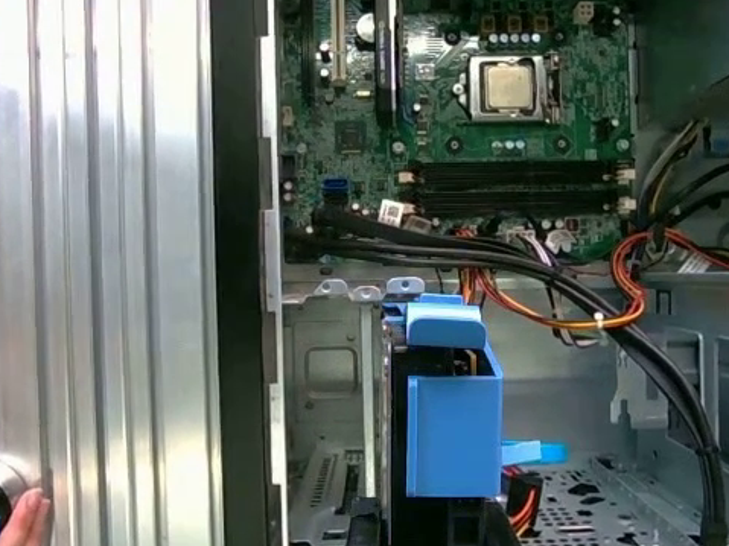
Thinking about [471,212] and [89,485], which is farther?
[89,485]

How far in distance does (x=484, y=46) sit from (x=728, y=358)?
0.831ft

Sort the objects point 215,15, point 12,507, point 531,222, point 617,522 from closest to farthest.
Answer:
point 215,15
point 617,522
point 531,222
point 12,507

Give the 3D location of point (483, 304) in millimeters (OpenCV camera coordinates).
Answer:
(86, 23, 432)

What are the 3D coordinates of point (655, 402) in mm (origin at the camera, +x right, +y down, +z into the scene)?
(184, 82, 368)

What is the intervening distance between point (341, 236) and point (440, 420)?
0.831ft

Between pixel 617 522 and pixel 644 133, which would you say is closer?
pixel 617 522

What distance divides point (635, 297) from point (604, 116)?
137 mm

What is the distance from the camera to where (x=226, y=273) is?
0.850 feet

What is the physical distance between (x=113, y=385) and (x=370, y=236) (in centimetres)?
22.6

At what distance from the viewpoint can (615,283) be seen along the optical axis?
40.1cm

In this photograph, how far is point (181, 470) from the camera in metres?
0.433

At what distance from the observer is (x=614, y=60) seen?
0.414 metres

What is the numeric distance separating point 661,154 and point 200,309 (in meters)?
0.340

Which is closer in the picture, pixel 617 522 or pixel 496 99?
pixel 617 522

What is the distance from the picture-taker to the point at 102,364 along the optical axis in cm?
43.5

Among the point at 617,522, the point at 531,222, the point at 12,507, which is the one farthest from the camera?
the point at 12,507

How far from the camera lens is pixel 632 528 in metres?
0.315

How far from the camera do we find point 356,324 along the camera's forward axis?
427mm

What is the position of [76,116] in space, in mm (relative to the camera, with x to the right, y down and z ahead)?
(-204, -111, 438)

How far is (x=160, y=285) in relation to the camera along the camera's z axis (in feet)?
1.423

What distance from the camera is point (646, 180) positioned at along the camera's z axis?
41.2 centimetres

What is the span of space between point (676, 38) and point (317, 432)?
35.1 cm
